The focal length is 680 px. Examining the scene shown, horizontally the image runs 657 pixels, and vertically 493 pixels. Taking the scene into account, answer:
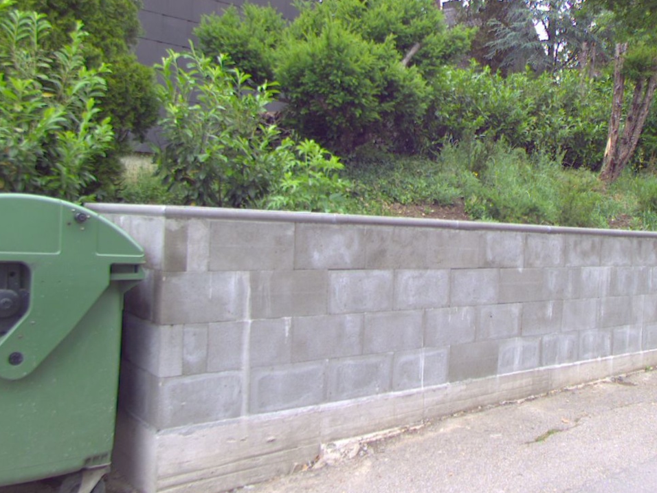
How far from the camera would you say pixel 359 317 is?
162 inches

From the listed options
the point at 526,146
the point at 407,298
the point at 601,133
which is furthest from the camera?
the point at 601,133

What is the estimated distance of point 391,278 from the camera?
13.8 ft

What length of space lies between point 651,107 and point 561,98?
2093 millimetres

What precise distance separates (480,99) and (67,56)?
6.57 metres

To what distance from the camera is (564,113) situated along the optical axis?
35.9 ft

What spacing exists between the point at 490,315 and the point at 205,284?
2157 mm

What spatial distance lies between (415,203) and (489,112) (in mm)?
4132

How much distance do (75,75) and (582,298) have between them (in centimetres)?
406

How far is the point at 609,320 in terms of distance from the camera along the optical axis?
18.4 ft

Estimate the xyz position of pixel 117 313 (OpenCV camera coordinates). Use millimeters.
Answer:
(-960, 298, 3295)

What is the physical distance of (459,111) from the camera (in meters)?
9.30

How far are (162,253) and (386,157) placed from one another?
467 cm

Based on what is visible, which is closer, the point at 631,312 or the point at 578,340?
the point at 578,340

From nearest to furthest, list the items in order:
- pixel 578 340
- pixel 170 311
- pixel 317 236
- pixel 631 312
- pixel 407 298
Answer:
1. pixel 170 311
2. pixel 317 236
3. pixel 407 298
4. pixel 578 340
5. pixel 631 312

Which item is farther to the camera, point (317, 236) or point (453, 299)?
point (453, 299)

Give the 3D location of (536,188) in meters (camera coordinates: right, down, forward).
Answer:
(2.64, -0.71, 8.40)

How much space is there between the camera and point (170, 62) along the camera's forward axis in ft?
16.6

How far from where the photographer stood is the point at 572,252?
17.2 feet

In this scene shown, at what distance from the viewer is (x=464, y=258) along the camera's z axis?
4582 millimetres

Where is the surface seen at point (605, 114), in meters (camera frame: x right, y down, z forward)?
(4.73, -2.16, 11.15)

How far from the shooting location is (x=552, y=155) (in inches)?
427

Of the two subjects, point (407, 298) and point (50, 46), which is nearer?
point (407, 298)
